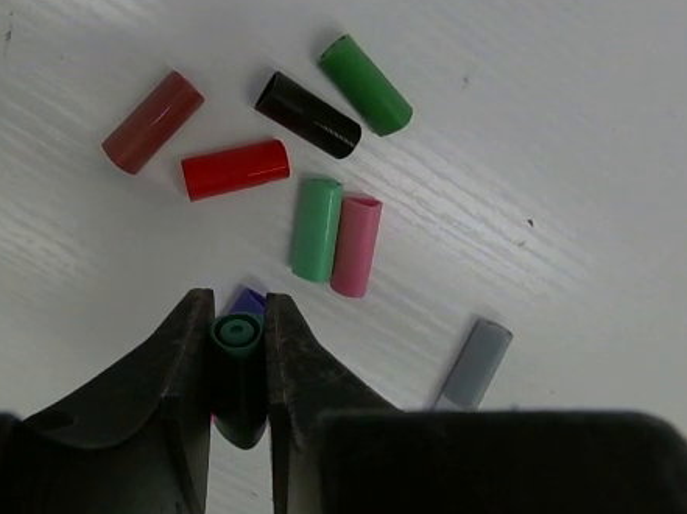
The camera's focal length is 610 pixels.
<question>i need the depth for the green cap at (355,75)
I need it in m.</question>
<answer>about 0.172 metres</answer>
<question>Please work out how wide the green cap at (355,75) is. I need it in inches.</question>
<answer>about 0.5 inches</answer>
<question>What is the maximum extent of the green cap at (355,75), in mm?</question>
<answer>about 31 millimetres</answer>
